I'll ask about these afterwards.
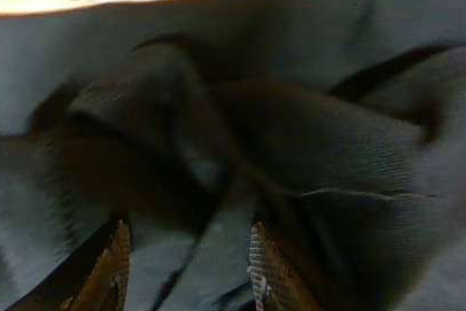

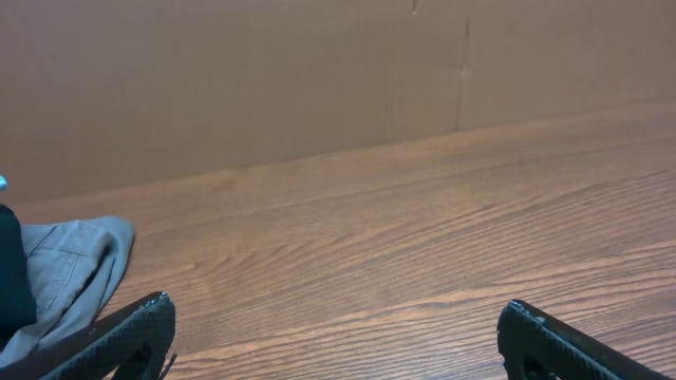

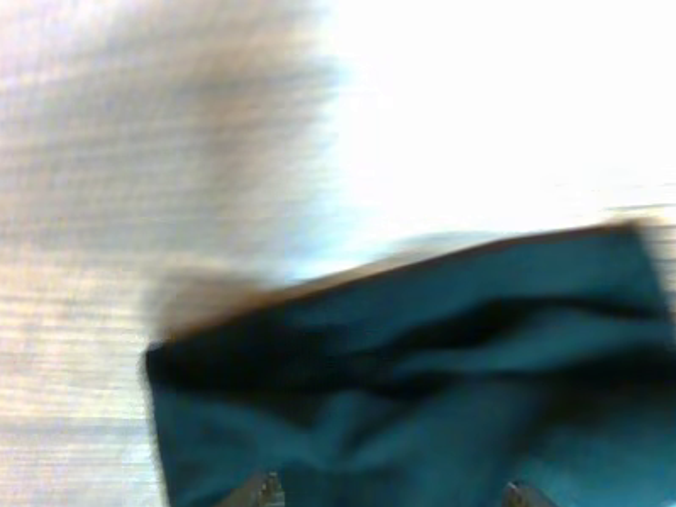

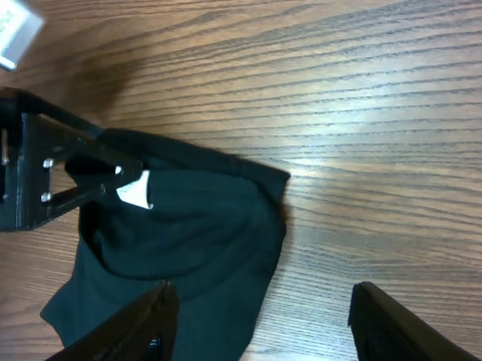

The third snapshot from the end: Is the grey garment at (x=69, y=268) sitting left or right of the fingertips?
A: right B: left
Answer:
B
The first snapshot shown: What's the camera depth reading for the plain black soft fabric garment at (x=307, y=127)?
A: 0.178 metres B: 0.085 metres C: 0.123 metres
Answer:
C
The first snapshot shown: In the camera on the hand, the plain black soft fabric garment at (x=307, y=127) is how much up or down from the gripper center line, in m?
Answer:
0.013 metres up
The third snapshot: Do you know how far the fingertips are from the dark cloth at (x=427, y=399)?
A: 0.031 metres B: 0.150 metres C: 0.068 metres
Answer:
B
